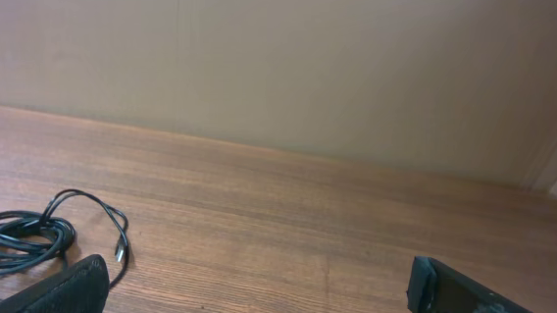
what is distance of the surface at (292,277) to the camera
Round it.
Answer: 13 inches
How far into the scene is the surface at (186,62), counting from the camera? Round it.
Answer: 23 inches
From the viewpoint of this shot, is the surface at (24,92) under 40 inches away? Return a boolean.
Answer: true
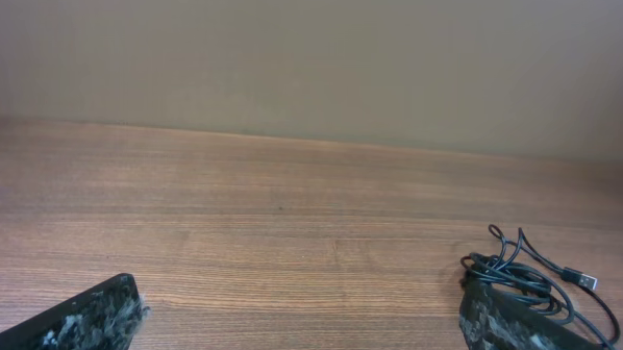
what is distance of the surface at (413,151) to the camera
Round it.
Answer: 25 inches
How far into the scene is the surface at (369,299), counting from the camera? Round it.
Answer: 13 inches
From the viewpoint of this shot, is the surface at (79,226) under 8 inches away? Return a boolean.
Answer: false
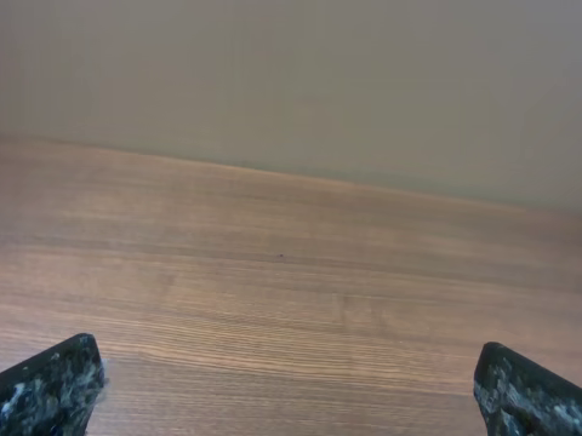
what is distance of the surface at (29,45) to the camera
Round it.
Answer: 21 inches
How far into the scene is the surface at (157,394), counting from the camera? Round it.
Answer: 11 inches
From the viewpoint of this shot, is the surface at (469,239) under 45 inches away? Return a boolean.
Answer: true
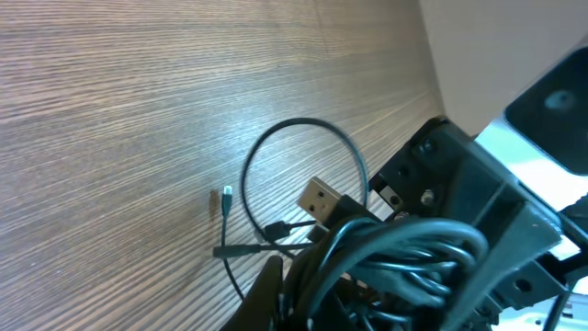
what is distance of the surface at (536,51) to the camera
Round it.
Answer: 26 inches
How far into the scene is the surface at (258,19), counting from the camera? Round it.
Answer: 14 inches
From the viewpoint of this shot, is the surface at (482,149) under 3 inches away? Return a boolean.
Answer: false
